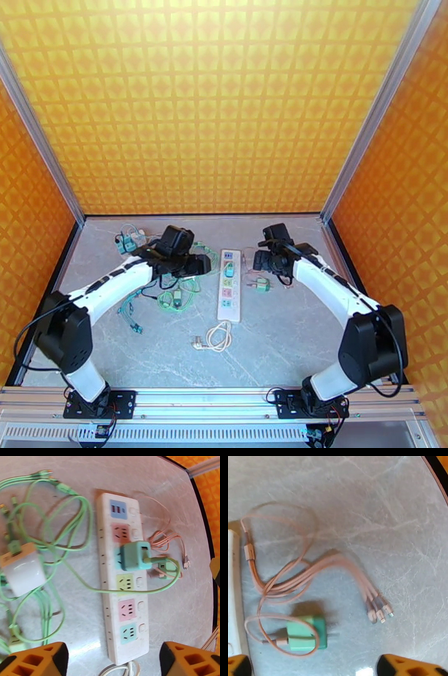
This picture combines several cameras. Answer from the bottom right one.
Ignoring left-right and up-down, how far ahead of the fingers along the gripper's axis is the loose green adapter at (306, 633), in cm?
Answer:
8.2
is the loose green adapter at (306, 633) more right than the gripper fingers
(Y/N)
Answer:
N
